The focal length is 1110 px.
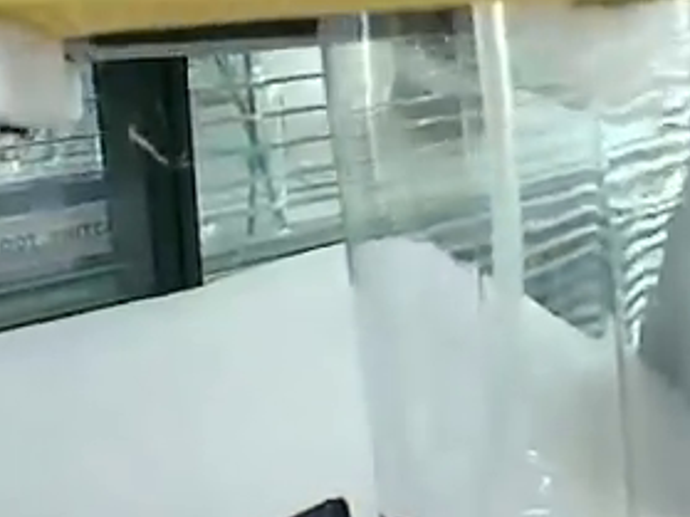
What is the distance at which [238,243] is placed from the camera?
84.4 centimetres

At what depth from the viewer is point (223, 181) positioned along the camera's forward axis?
0.832 metres

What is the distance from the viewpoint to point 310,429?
1.845 ft

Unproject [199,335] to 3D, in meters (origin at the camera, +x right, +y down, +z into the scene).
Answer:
(-0.086, 0.045, 0.662)

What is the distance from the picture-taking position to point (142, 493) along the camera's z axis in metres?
0.512

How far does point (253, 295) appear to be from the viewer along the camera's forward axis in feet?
2.351

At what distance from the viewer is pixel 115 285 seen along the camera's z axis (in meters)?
0.784

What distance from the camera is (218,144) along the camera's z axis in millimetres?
821

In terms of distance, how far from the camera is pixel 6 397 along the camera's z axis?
0.597 meters

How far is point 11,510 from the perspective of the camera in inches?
19.74
